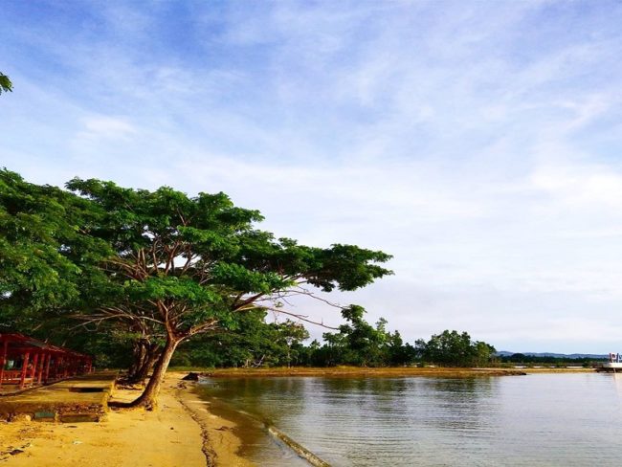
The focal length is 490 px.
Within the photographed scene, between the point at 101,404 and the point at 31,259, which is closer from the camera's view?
the point at 31,259

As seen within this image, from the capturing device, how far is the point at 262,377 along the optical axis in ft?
235

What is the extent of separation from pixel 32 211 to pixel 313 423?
1574 cm

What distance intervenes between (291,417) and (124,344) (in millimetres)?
18338

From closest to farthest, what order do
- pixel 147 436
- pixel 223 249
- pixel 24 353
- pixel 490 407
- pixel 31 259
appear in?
pixel 31 259 → pixel 147 436 → pixel 223 249 → pixel 24 353 → pixel 490 407

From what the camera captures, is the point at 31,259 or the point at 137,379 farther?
the point at 137,379

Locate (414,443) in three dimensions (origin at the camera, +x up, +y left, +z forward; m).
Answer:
(-7.64, -3.78, 17.88)

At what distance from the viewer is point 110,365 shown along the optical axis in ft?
212

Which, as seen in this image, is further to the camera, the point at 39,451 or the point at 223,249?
the point at 223,249

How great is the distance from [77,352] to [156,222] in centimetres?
3081

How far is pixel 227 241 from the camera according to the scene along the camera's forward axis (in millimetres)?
16281

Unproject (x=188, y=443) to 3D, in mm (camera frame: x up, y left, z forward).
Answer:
(-5923, 3468, 13859)

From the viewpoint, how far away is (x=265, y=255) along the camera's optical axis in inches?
695

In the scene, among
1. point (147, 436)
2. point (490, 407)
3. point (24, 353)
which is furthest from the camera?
point (490, 407)

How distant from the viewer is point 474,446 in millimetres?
17750

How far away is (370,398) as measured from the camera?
3703cm

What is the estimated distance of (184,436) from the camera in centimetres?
1485

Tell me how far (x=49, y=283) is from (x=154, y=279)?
14.0 feet

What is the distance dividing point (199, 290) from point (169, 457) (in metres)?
5.16

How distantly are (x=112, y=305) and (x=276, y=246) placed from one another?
20.2 ft

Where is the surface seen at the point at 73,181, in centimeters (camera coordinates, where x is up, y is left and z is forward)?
(174, 794, 1641)

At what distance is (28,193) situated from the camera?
43.1 ft

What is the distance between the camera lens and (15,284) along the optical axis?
1121 centimetres
